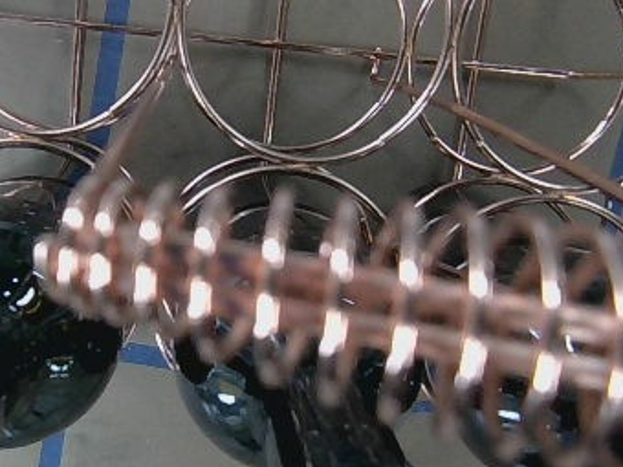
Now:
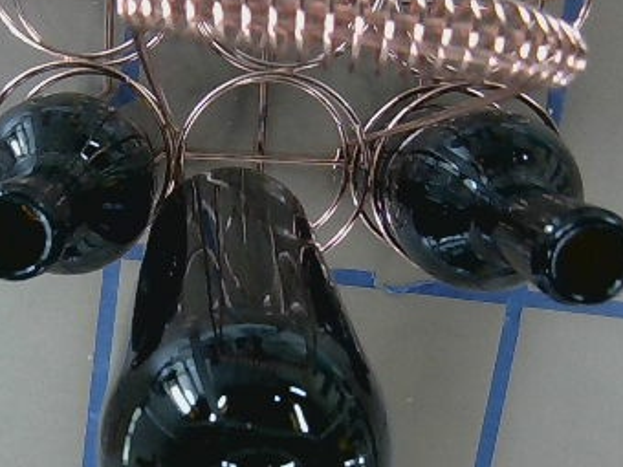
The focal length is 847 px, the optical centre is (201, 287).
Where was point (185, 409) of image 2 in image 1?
out of view
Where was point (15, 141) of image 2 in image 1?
out of view
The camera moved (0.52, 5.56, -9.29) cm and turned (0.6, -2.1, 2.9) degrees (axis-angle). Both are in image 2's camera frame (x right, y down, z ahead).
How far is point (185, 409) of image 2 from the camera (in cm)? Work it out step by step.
Match in image 1: out of view, so can't triangulate
Estimated depth ≈ 17.9 cm
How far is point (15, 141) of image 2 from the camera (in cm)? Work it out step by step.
Match in image 1: out of view, so can't triangulate
Estimated depth ≈ 31.7 cm
